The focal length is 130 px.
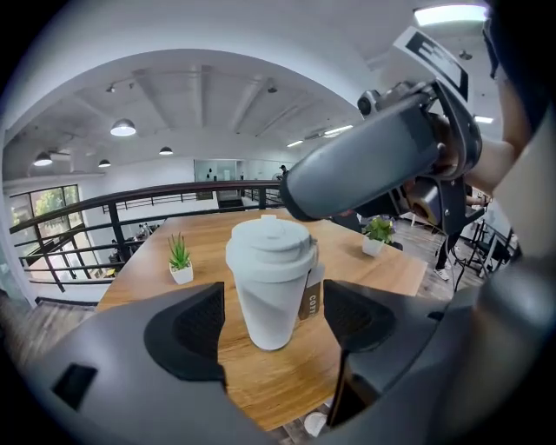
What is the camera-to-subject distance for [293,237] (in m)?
0.12

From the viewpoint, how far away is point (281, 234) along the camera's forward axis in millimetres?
120

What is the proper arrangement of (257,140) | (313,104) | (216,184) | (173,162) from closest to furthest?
(216,184), (313,104), (173,162), (257,140)

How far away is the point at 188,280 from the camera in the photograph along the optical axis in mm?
270

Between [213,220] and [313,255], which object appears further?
[213,220]

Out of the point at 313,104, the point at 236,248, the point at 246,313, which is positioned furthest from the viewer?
the point at 313,104

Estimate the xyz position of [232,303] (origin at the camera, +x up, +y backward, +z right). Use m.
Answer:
(-0.171, -0.235, -0.091)

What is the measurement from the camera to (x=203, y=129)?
407.6 centimetres

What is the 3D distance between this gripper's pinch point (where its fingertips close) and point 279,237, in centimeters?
3.9

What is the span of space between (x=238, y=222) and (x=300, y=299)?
0.67m

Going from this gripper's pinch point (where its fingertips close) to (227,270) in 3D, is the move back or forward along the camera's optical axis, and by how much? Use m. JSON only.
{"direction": "forward", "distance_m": 0.227}

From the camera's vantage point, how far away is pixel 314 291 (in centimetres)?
14.3

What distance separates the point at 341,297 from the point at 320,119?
224.48 inches

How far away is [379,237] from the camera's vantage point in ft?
1.21

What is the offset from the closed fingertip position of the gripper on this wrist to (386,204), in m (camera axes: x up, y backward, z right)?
(0.071, -0.008, 0.111)

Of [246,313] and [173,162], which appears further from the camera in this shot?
[173,162]

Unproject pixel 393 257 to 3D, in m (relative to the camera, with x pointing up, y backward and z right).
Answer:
(-0.138, -0.383, 0.432)

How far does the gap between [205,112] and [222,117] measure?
652 millimetres

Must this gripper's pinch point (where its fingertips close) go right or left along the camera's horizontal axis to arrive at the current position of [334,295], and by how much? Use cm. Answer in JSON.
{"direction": "right", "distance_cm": 2.7}

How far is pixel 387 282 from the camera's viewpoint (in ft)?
0.91

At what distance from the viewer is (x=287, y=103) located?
3.30 m

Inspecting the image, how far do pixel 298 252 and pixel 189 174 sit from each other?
625.1 cm

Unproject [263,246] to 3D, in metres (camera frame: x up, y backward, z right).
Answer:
(-0.020, -0.101, -0.010)

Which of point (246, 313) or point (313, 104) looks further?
point (313, 104)

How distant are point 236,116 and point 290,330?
17.656ft

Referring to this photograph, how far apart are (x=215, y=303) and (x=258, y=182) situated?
111.5 cm

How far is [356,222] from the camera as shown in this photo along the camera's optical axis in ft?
4.34
